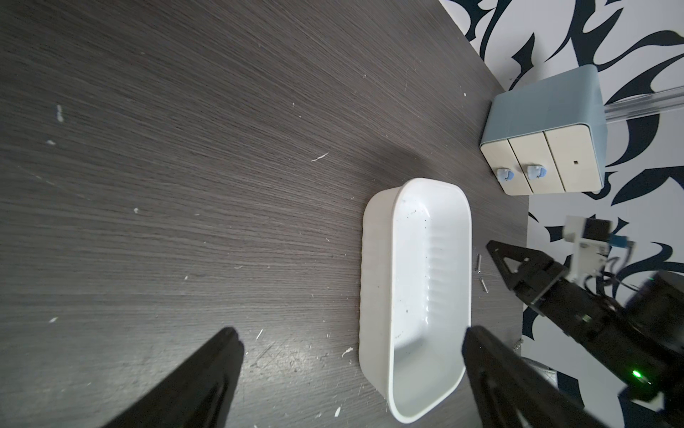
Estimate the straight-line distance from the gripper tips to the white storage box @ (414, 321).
The straight-line distance between the gripper tips and the white storage box @ (414, 321) is 281 mm.
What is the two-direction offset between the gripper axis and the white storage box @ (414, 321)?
Aligning the claw with the white storage box @ (414, 321) in the end effector's frame takes 99 mm right and 199 mm down.
